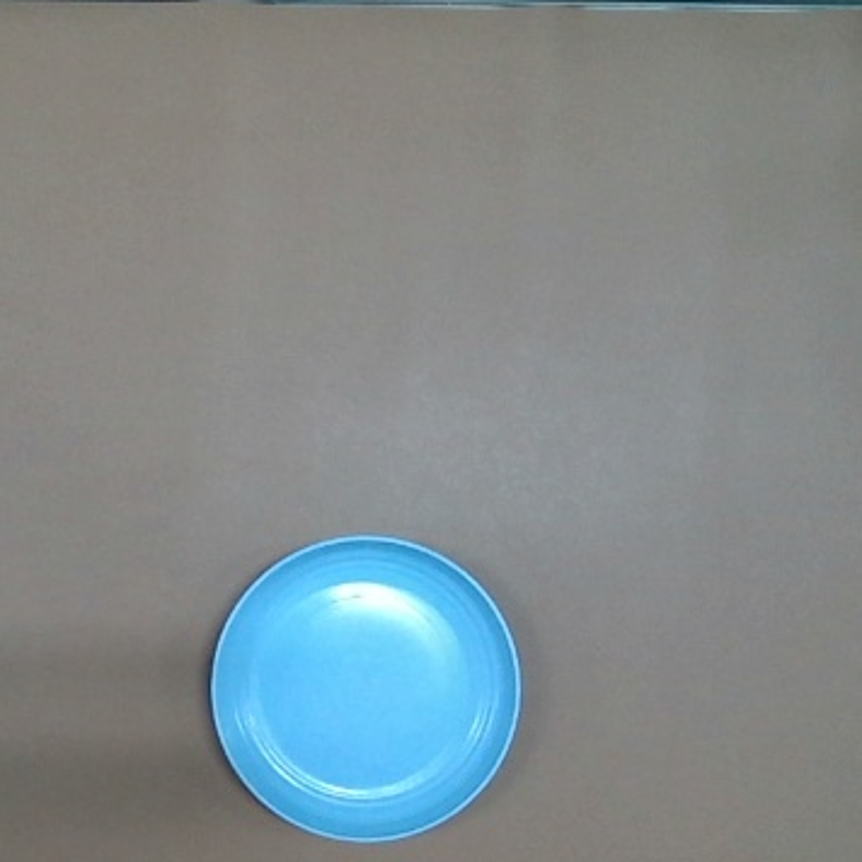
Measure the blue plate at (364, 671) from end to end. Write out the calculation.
True size ≈ 19.6 cm
Edges: (214, 690), (519, 690)
Size in the image = 519 - 214 = 305 px
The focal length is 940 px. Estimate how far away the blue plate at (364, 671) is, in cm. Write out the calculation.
Depth = focal length * true size / size in the image = 940 * 19.6 / 305 = 60.4 cm
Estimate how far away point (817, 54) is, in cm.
60.5
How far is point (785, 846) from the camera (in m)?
0.622
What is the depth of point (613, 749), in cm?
62.2
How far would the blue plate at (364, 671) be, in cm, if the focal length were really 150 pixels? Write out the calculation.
Depth = focal length * true size / size in the image = 150 * 19.6 / 305 = 9.6 cm
